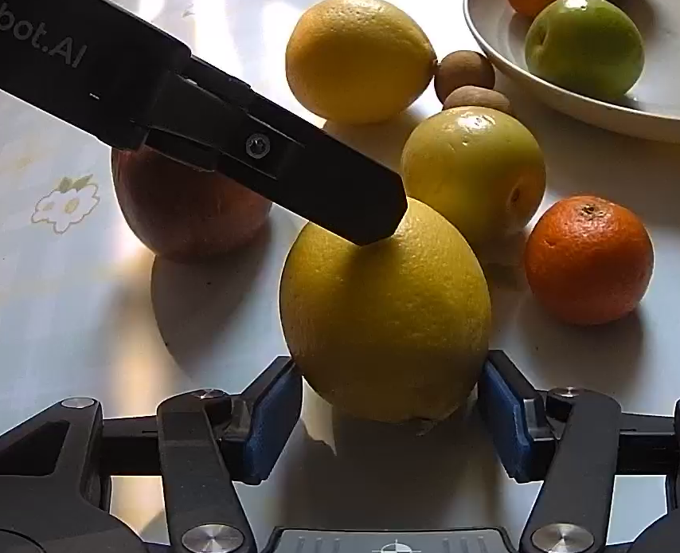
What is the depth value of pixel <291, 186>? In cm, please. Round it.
11 cm.

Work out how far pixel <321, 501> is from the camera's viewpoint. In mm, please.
158 mm.

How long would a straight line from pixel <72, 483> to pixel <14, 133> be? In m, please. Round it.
0.36 m.

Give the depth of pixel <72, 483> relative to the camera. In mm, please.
68 mm.

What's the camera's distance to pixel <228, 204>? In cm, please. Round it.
20 cm.

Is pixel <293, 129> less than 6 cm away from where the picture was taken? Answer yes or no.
No.

